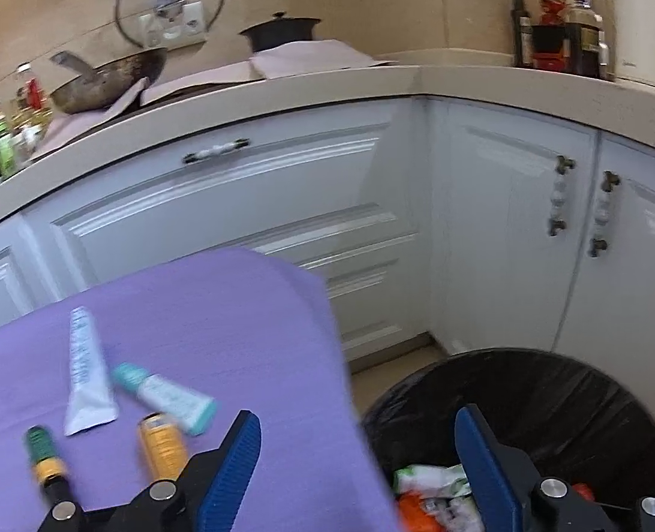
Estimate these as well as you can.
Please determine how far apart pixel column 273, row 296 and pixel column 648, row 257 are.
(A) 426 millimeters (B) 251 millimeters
(A)
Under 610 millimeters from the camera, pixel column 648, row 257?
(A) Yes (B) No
(A)
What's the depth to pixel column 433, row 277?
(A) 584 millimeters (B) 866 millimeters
(B)
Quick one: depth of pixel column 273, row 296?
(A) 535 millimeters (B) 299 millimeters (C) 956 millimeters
(B)
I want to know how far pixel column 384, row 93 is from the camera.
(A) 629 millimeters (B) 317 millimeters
(A)
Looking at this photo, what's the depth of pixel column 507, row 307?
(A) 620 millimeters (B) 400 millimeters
(A)
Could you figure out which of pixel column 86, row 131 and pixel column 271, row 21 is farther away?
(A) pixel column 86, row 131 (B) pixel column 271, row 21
(B)
